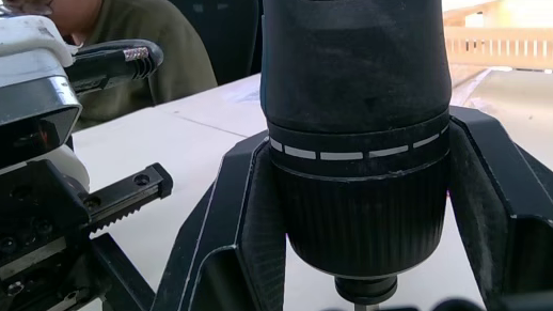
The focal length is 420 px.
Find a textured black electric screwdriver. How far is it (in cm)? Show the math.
Position in the image: (357, 87)
Edges: (263, 83), (448, 75)
Size in pixels = √((448 − 263)² + (83 − 75)²) = 185 px
Actual size ≈ 3.4 cm
Distance = focal length × actual size ÷ size in pixels = 420 × 3.4 ÷ 185 = 7.7 cm
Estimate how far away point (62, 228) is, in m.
0.13
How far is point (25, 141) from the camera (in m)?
0.10
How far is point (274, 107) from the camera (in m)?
0.07
